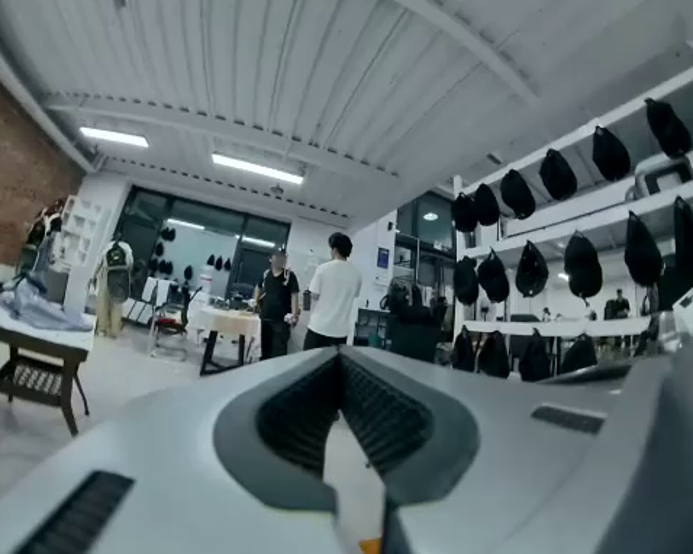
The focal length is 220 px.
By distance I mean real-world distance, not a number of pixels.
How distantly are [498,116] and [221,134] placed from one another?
2899mm

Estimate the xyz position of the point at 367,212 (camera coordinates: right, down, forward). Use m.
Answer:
(0.397, -1.185, 3.896)

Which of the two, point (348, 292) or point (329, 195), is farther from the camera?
point (329, 195)

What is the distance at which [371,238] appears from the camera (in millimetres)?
4744

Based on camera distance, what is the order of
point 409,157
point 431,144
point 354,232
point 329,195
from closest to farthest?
1. point 431,144
2. point 409,157
3. point 329,195
4. point 354,232

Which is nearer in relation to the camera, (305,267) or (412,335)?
(412,335)

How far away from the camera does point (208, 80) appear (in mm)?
1331

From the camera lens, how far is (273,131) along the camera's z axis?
2082 mm

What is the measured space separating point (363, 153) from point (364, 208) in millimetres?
1537

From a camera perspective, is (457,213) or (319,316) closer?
(457,213)

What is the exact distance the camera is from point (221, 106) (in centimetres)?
167.8

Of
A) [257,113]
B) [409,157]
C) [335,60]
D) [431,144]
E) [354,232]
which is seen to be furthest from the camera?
[354,232]

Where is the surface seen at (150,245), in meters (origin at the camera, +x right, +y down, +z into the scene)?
(-3.386, -0.416, 2.948)

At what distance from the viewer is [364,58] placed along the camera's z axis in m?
1.184

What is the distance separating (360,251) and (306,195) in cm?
164.3

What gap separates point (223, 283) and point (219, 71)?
3173 millimetres

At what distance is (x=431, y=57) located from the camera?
1.091m

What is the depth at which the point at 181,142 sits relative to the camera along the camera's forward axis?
2.210m

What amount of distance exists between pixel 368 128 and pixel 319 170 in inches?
41.52

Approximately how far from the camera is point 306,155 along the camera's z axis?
2295 mm

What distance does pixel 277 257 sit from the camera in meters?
2.388

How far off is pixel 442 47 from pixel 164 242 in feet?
15.004

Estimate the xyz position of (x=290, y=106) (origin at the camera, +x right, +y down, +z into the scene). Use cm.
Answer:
(-55.0, -168.1, 172.3)
